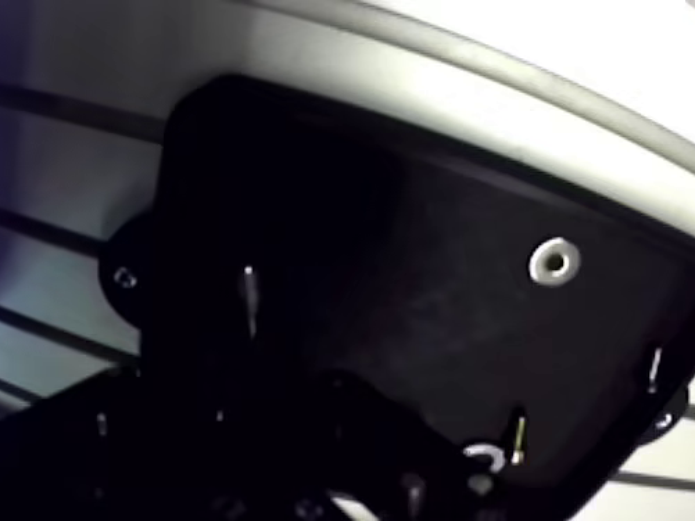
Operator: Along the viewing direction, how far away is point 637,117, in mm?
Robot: It's 149 millimetres away.
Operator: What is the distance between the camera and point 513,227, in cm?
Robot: Point 513,227 sits about 16 centimetres away.
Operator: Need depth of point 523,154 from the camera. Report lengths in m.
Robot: Close to 0.15 metres.
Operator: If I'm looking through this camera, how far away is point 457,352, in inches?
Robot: Estimated at 7 inches.
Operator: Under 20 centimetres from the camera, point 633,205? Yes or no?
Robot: yes
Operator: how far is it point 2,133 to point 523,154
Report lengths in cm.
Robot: Straight line: 18 centimetres.
